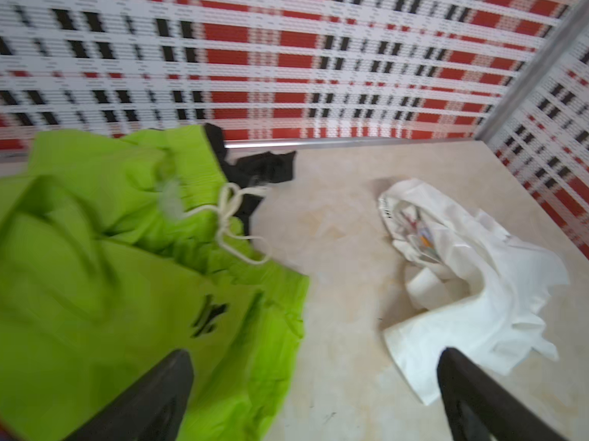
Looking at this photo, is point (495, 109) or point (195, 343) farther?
point (495, 109)

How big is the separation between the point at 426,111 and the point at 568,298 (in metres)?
0.455

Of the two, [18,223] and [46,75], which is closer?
[18,223]

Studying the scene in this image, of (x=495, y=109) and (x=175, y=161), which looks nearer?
(x=175, y=161)

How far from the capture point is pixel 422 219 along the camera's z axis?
15.80 inches

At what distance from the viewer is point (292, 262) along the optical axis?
388 millimetres

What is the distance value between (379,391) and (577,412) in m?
0.276

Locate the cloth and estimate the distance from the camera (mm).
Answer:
(478, 293), 288 mm

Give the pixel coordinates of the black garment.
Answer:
(260, 169)

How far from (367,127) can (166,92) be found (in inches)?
17.05

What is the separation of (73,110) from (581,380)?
857 millimetres

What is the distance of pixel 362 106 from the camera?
0.572 metres

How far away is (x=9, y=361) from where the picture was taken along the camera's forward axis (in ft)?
0.643

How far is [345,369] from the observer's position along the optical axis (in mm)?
316

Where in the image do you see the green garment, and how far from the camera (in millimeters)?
(101, 269), 234 millimeters

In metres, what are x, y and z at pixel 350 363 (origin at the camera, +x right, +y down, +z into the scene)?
(0.071, 0.168, 0.321)

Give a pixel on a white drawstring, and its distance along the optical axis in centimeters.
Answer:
[228,213], 30.7 centimeters

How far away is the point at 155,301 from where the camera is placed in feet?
0.714

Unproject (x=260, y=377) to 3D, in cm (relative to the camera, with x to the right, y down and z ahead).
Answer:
(-3.6, 15.9, 28.4)

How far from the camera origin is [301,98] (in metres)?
0.521

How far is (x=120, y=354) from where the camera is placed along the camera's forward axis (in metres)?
0.199
